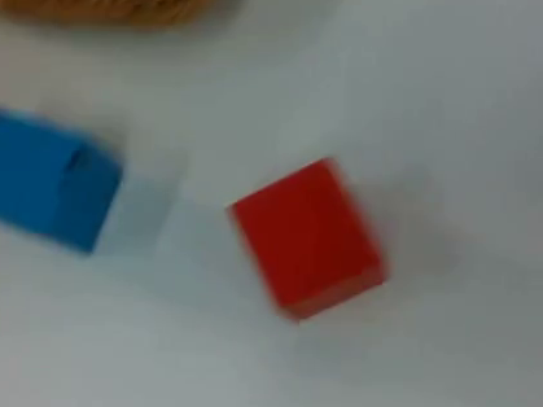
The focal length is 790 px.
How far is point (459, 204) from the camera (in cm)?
35.4
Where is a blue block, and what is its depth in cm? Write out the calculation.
Pixel: (39, 176)
Endpoints: (23, 227), (62, 130)
Size in the image = sqrt((62 - 23)**2 + (227 - 130)**2) = 105 px
Physical size ~ 4.6 cm
Distance from the camera = focal length * physical size / size in the image = 790 * 4.6 / 105 = 34.6 cm
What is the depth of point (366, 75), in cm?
37.6
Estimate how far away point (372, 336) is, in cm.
35.1
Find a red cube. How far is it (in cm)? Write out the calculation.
Pixel: (312, 246)
Endpoints: (280, 180), (339, 301)
Size in the image = sqrt((339 - 280)**2 + (301 - 180)**2) = 135 px
Physical size ~ 5.8 cm
Distance from the camera = focal length * physical size / size in the image = 790 * 5.8 / 135 = 33.9 cm
